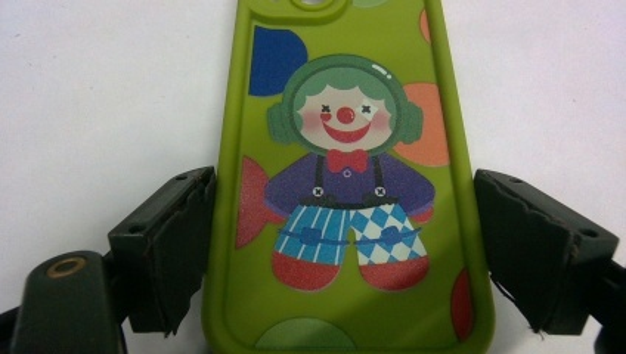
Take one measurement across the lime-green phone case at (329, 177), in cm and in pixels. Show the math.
Real size ≈ 6.9 cm
Edges: (217, 177), (470, 177)
Size in pixels = 470 - 217 = 253 px
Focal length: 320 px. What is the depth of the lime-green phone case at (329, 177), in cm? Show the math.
Depth = focal length × real size / size in pixels = 320 × 6.9 / 253 = 8.7 cm
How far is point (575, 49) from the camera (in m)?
0.124
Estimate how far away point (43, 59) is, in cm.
12.2
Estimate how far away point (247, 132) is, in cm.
9.2
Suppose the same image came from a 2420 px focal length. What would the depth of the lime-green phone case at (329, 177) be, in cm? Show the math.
Depth = focal length × real size / size in pixels = 2420 × 6.9 / 253 = 66.0 cm
